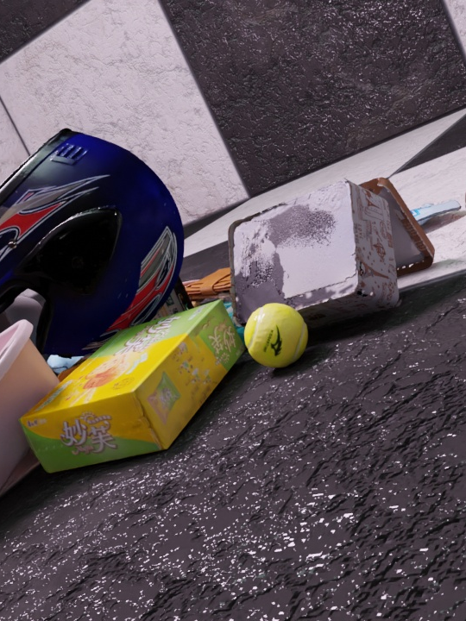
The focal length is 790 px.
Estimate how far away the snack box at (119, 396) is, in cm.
83.9
